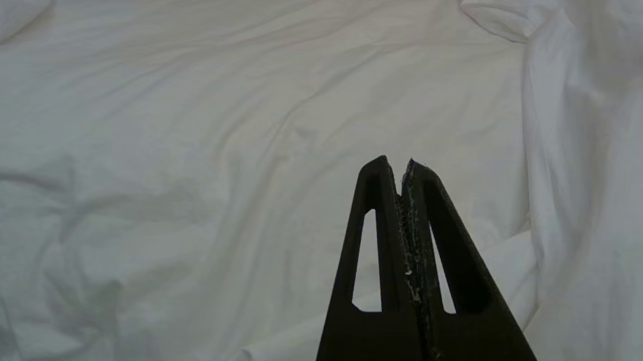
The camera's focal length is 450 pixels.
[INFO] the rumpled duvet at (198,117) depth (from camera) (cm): 43
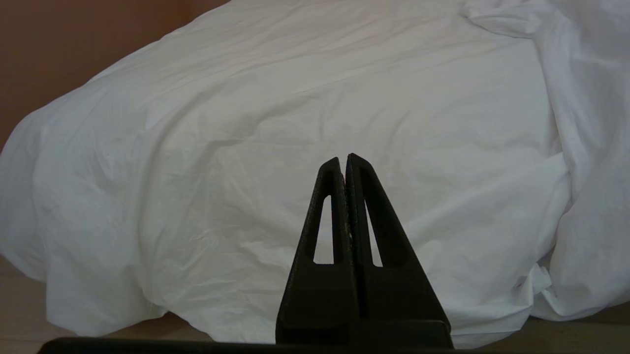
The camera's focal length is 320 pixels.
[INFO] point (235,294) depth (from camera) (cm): 53
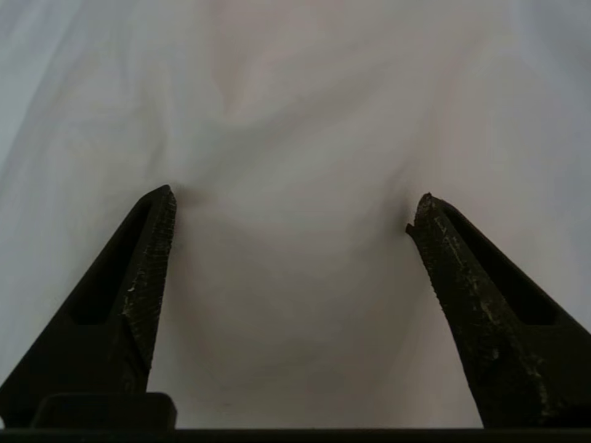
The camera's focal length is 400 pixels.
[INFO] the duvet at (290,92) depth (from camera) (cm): 13
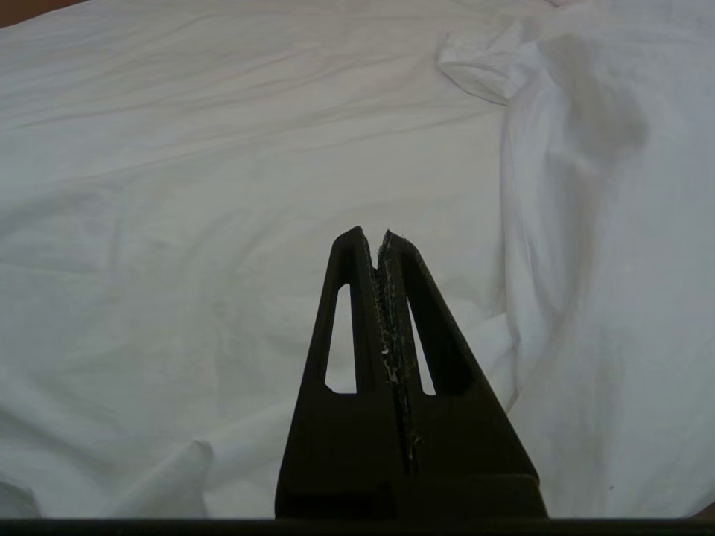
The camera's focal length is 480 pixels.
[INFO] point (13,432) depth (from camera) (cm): 39
